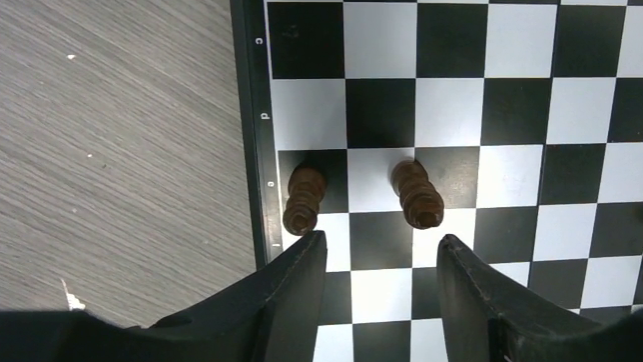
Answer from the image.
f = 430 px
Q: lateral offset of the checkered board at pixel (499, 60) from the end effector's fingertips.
54 mm right.
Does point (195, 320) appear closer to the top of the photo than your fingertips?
No.
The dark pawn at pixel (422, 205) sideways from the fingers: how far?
16 mm right.
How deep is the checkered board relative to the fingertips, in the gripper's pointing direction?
87 mm.
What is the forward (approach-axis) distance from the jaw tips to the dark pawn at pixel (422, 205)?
15 mm.
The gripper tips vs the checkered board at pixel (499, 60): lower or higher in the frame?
Lower.
